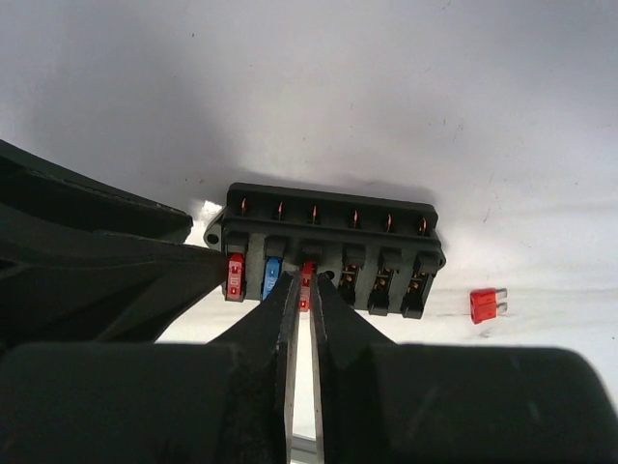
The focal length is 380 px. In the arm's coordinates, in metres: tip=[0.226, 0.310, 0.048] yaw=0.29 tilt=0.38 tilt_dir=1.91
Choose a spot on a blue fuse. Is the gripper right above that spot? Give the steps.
Blue fuse: at (273, 265)
Spot straight below the gripper: (297, 280)
Error right in the picture ≈ -0.009 m
Error up in the picture ≈ 0.008 m
Picture right, in the arm's axes = (cos(yaw), sin(yaw)) = (cos(0.29), sin(0.29)) = (0.958, 0.286)
Picture up, in the arm's axes = (-sin(yaw), cos(yaw)) = (-0.286, 0.958)
Move = error right × picture right + error up × picture up = -0.009 × (0.958, 0.286) + 0.008 × (-0.286, 0.958) = (-0.011, 0.005) m
New position = tip + move = (0.226, 0.310) + (-0.011, 0.005) = (0.215, 0.315) m
Length of the move = √((-0.011)² + 0.005²) = 0.012 m
Lined up (within 0.02 m)? 0.012 < 0.02, so yes
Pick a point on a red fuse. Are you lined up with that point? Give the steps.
Red fuse: at (486, 304)
Spot straight below the gripper: (297, 280)
Error right in the picture ≈ 0.094 m
Error up in the picture ≈ -0.038 m
Picture right, in the arm's axes = (cos(yaw), sin(yaw)) = (cos(0.29), sin(0.29)) = (0.958, 0.286)
Picture up, in the arm's axes = (-sin(yaw), cos(yaw)) = (-0.286, 0.958)
Move = error right × picture right + error up × picture up = 0.094 × (0.958, 0.286) + (-0.038) × (-0.286, 0.958) = (0.101, -0.010) m
New position = tip + move = (0.226, 0.310) + (0.101, -0.010) = (0.327, 0.300) m
Length of the move = √(0.101² + (-0.010)²) = 0.101 m
Lined up (within 0.02 m)? 0.101 ≥ 0.02, so no
